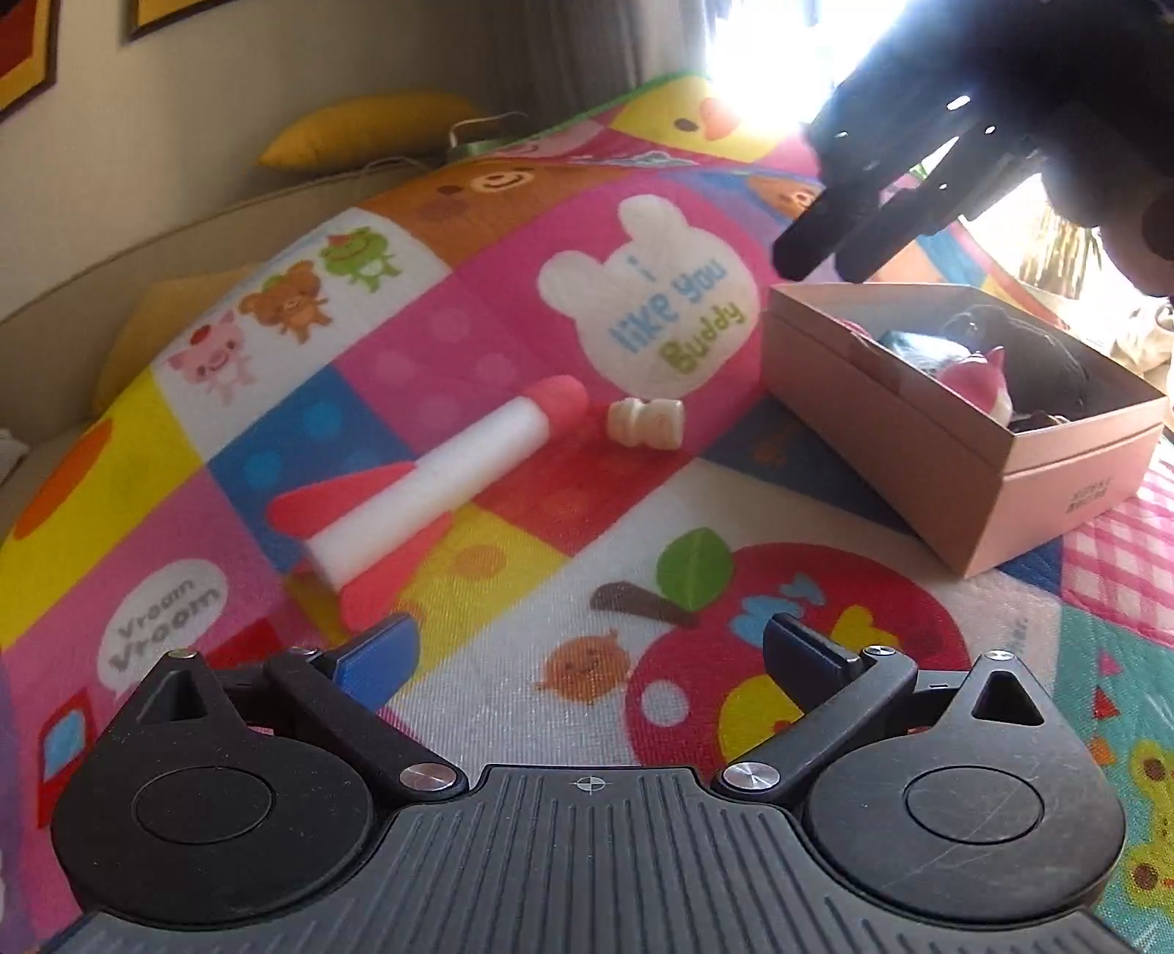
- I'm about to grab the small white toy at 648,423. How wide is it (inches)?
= 0.9
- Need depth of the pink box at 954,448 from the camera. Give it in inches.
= 7.0
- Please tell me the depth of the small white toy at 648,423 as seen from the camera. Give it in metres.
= 0.270
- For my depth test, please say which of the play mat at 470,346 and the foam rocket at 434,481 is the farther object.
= play mat
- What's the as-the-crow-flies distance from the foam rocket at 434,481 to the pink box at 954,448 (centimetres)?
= 21.3
